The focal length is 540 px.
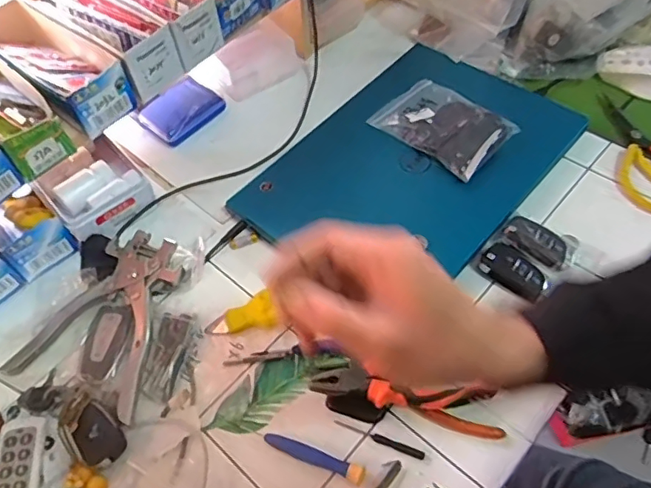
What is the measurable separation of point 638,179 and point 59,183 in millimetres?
631

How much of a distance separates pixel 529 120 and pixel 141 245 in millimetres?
433

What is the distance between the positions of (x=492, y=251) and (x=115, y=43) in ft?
1.39

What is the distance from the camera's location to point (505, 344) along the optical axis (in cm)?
29.0

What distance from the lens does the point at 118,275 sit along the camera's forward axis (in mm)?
525

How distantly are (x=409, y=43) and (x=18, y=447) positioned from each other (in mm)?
652

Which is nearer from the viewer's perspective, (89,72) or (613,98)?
(89,72)

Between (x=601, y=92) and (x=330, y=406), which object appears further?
(x=601, y=92)

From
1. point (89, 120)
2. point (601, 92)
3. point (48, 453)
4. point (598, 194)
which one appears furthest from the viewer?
point (601, 92)

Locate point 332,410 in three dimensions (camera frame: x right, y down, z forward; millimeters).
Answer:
(6, 145, 467)

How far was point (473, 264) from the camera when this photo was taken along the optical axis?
53.6 cm

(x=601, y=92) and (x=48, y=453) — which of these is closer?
(x=48, y=453)

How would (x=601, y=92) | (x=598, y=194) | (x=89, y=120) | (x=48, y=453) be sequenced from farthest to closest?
1. (x=601, y=92)
2. (x=598, y=194)
3. (x=89, y=120)
4. (x=48, y=453)

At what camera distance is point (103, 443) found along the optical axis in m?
0.44

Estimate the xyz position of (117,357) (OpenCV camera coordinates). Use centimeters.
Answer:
(-19.4, 10.6, 49.4)

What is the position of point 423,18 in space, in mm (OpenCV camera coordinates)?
(131, -303, 725)

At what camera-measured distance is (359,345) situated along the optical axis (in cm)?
27.9

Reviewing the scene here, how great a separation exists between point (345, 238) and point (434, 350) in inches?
2.94

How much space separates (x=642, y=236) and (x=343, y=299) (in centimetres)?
40.9

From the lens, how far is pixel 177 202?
60.3cm

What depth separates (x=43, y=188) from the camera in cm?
57.5

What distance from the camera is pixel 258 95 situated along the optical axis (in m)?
0.70

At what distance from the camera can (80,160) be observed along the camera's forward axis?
1.958 ft
